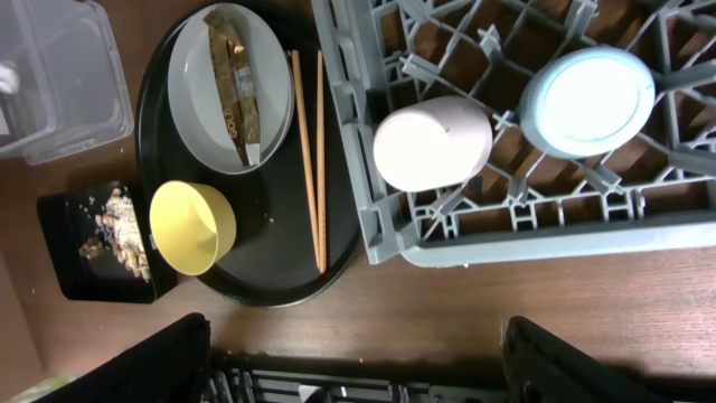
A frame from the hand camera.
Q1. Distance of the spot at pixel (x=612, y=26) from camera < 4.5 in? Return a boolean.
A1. False

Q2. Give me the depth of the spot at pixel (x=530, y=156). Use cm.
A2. 30.8 cm

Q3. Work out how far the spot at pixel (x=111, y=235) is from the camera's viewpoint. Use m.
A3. 0.595 m

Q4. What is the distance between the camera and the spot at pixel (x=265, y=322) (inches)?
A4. 19.4 in

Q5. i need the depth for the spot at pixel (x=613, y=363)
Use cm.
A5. 31.4 cm

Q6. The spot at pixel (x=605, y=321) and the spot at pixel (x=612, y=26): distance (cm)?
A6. 24.0 cm

